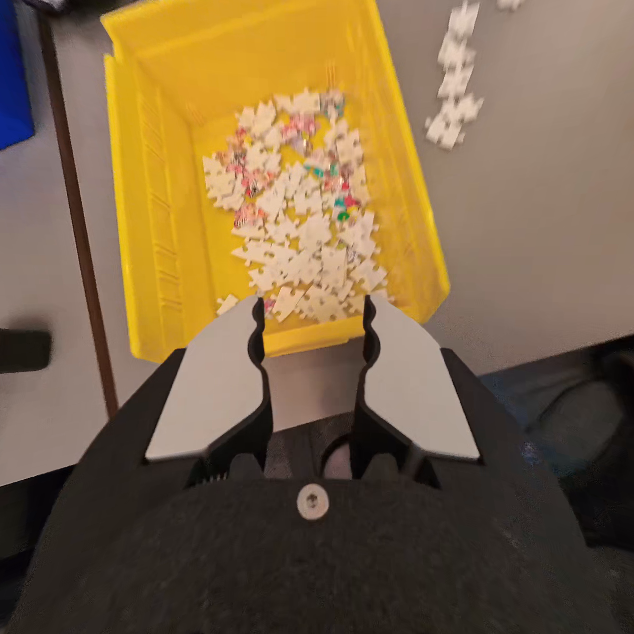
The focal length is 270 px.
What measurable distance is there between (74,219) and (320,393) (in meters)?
0.369

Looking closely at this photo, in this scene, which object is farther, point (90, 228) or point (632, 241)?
point (90, 228)

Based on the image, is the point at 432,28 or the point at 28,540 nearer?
the point at 432,28

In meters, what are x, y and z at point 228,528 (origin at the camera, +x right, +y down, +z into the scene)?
(-0.015, 0.036, 0.046)

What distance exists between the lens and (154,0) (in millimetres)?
212

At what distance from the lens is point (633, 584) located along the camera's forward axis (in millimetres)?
219

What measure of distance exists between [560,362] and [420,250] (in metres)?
0.270

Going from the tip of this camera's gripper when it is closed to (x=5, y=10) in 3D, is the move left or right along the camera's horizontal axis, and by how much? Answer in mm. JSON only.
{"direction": "left", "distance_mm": 422}

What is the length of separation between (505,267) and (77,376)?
1.548 ft

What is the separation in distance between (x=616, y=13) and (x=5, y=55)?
0.703 metres

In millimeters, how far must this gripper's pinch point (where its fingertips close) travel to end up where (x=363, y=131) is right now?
211

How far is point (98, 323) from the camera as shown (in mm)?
310

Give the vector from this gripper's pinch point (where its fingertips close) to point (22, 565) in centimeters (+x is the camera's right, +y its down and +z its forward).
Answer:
(-46.8, 40.6, 28.1)

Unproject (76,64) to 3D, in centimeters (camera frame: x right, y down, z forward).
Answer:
(-32.0, -33.4, 35.3)

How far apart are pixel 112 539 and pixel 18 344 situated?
37.9cm

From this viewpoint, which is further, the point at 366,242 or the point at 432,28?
the point at 432,28

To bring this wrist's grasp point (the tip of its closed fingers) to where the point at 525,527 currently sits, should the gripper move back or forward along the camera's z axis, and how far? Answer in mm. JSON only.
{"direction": "back", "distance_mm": 94}

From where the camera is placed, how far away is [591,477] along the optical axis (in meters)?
0.277

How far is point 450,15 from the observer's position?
29.2 cm

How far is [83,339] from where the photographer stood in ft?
1.020

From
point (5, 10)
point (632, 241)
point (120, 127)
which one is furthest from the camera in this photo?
point (5, 10)

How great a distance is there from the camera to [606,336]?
0.234m

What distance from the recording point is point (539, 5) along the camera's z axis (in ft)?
0.915

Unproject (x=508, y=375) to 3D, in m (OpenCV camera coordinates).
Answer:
(0.239, 0.073, 0.332)

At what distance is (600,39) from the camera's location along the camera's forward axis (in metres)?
0.266

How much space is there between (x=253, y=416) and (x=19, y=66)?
1.974ft

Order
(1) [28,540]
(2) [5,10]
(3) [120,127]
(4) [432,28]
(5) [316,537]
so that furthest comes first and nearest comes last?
(1) [28,540]
(2) [5,10]
(4) [432,28]
(3) [120,127]
(5) [316,537]
